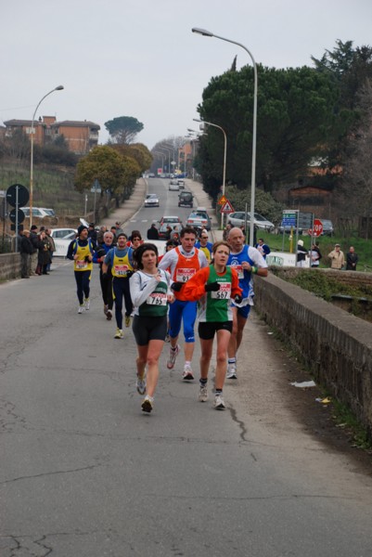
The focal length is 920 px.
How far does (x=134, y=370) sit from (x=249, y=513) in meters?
6.39

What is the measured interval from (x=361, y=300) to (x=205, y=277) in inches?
647

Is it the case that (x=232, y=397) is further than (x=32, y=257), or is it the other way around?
(x=32, y=257)

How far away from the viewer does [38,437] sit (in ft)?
25.4

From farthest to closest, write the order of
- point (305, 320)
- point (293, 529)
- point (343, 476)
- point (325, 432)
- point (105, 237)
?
point (105, 237) > point (305, 320) > point (325, 432) > point (343, 476) > point (293, 529)

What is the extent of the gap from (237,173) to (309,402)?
64.6 meters

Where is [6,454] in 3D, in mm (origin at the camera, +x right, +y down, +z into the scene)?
(-1380, 1355, 7082)

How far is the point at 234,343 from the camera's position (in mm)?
11609

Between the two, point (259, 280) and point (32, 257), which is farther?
point (32, 257)

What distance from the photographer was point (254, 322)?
19.7 m

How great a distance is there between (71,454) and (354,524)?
244 centimetres

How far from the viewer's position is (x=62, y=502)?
583cm

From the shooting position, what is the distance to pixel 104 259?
650 inches

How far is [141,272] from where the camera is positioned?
9.47m

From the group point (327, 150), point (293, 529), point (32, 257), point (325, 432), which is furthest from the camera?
point (327, 150)

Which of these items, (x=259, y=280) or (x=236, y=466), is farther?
(x=259, y=280)

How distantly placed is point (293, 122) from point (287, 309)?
56038mm

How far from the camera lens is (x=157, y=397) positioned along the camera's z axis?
10164 millimetres

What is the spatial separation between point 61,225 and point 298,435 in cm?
6072

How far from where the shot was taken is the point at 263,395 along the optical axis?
35.5ft

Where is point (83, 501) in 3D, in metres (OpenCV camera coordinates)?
(-0.65, 1.42, 5.86)

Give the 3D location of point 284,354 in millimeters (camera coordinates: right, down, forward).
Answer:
(1539, 1183, 14375)

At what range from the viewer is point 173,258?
12070 mm
